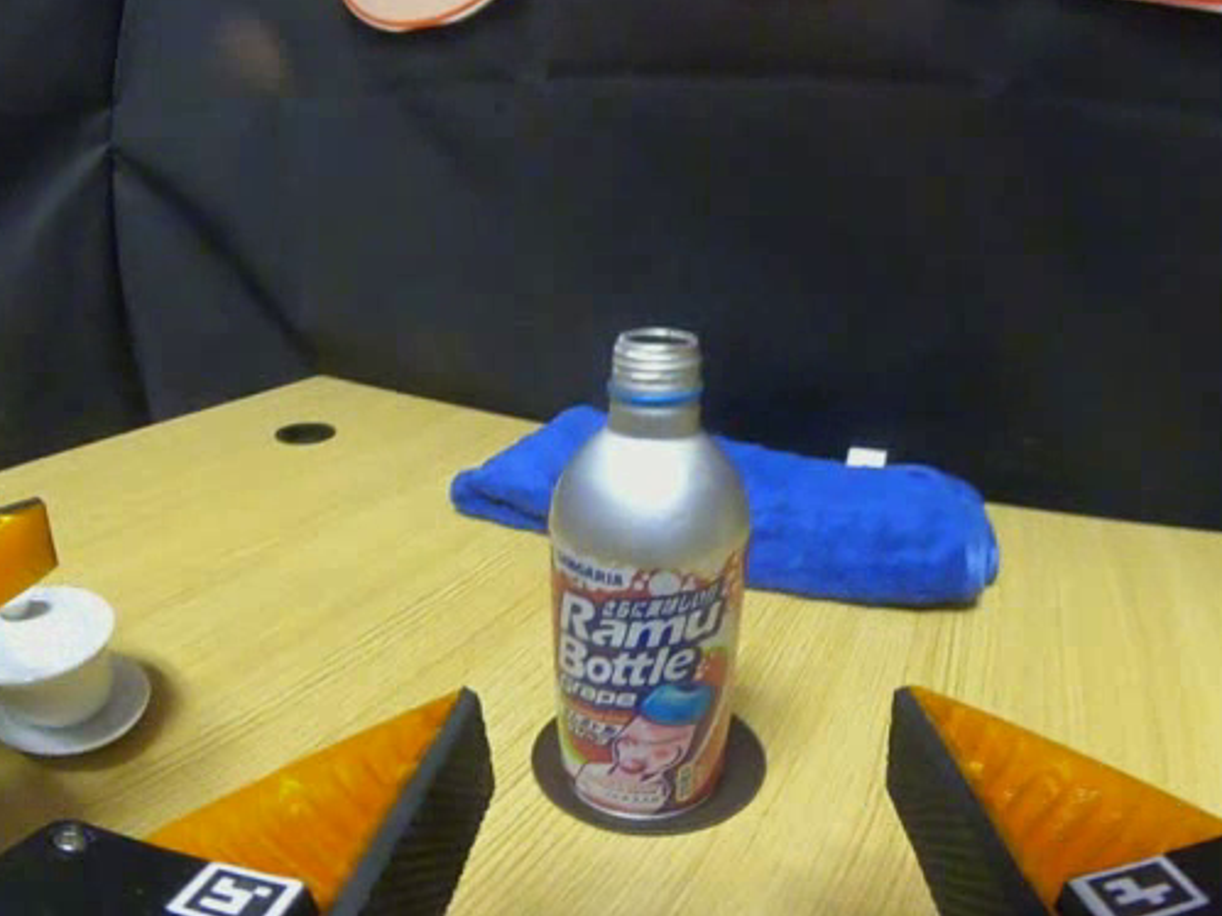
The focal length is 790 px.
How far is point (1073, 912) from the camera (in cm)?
6.0
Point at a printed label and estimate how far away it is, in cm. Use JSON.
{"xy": [642, 618], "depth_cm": 17.6}
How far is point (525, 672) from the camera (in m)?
0.29
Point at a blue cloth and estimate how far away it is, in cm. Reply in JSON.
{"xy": [860, 532], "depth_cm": 36.8}
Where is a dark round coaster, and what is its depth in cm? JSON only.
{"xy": [730, 797], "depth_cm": 22.0}
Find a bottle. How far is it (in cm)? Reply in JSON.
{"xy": [642, 495], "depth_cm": 17.2}
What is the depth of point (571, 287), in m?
0.51
